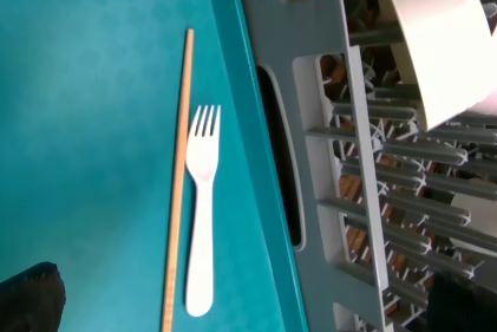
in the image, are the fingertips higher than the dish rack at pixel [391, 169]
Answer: no
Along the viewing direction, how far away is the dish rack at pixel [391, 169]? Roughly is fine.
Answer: 11 in
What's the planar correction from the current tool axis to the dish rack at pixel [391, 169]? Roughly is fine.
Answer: 4 in to the right and 3 in down
